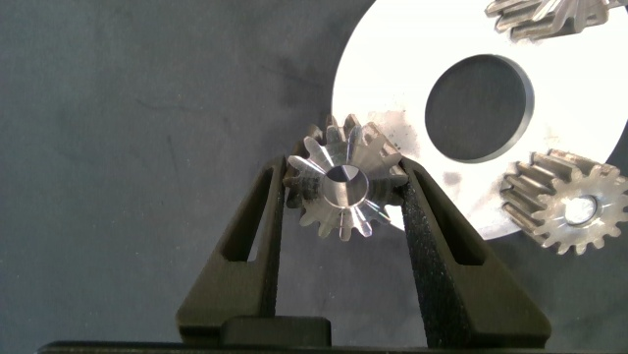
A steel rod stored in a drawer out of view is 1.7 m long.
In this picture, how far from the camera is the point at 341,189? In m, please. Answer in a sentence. The scene depth at the point at 341,189 is 0.122 m.
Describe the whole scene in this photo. A gripper with two dark fingers holds a metal gear above a dark, plain surface. Nearby is a pale, flat, round plate with a hole in its middle, with more metal gears on or beside it.
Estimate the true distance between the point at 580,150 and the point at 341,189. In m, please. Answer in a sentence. Measured in 3D, the distance from the point at 580,150 to the point at 341,189 is 0.131 m.
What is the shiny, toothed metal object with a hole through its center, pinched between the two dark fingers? It is a metal gear.
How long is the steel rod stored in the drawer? 1.7 m
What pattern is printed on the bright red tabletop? The surface is dark gray and plain, not red.
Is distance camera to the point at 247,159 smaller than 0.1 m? No
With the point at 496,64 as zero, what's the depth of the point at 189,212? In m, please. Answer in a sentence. Measured from the camera, the point at 189,212 sits behind the point at 496,64 by 0.031 m.
